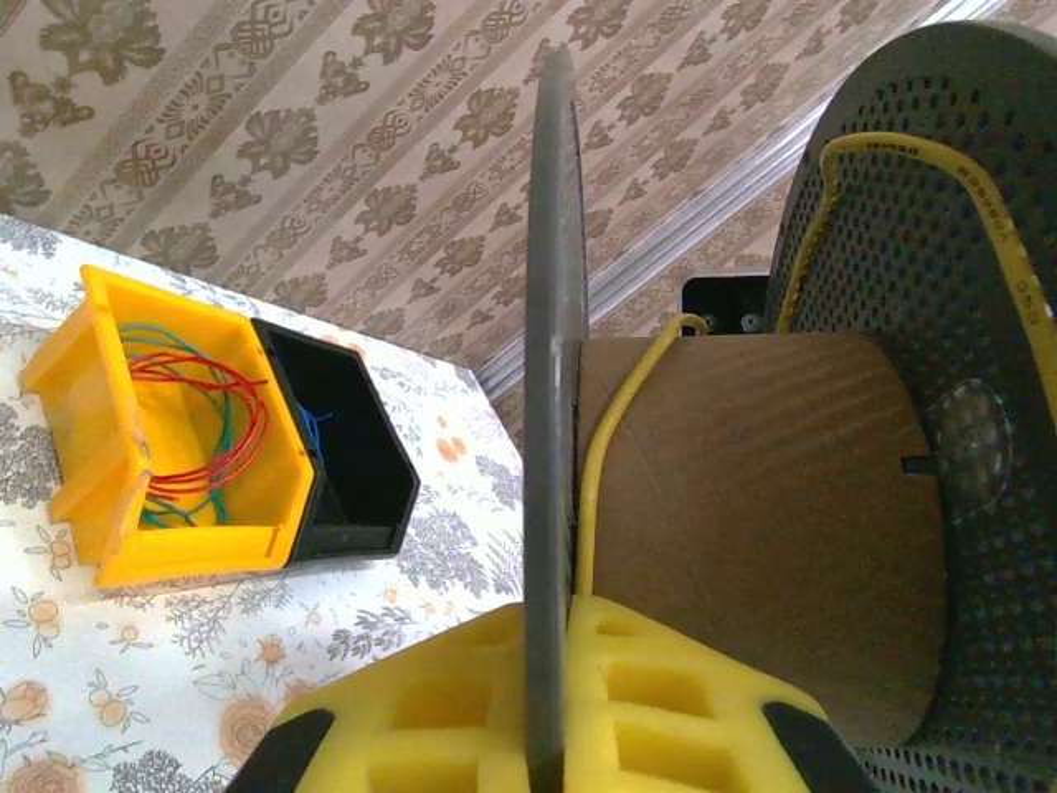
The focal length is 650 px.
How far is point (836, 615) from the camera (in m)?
0.11
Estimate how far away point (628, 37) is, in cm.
61.4
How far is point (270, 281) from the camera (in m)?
0.64
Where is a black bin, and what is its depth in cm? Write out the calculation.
Location: (365, 486)
Edge pixels: (327, 343), (358, 556)
Apparent span = √((358 - 327)² + (556 - 343)²) = 215 px
True span ≈ 18.1 cm
Distance = focal length · true span / apparent span = 650 · 18.1 / 215 = 54.7 cm
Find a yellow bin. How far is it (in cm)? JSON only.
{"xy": [119, 430], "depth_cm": 32.9}
